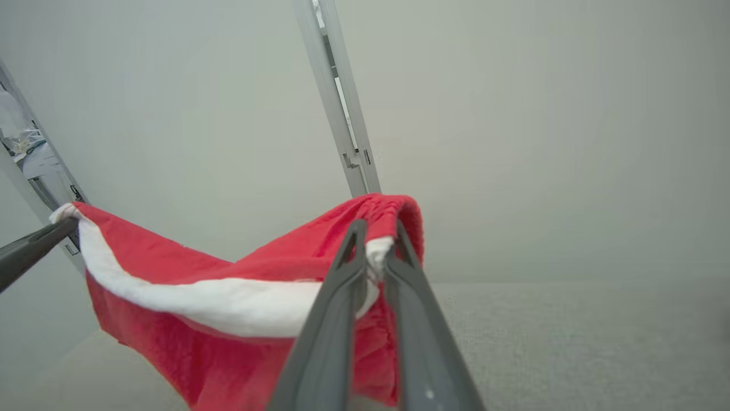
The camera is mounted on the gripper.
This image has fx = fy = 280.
depth of pixel (210,27) relative to pixel (523,68), how much more
(A) 21 centimeters (B) 3 centimeters (C) 6 centimeters (D) 11 centimeters
D

depth of pixel (640,262) relative to pixel (644,387), how much more
(A) 59 centimeters (B) 37 centimeters
B

depth of pixel (250,91) relative to pixel (666,308), how much more
(A) 18 centimeters (B) 38 centimeters
B

So how far is pixel (666,308) from pixel (210,27)?
(A) 42 centimeters (B) 393 centimeters (C) 88 centimeters (D) 186 centimeters
C

how far away is pixel (582,100) from the camera in this shot
(A) 16 centimeters (B) 48 centimeters (C) 28 centimeters
B

Report the point-to-point distance between pixel (582,100) and pixel (523,68).
(A) 17 centimeters (B) 12 centimeters
B

need distance pixel (640,262) to pixel (250,91)
(A) 301 centimeters (B) 94 centimeters (C) 168 centimeters
B

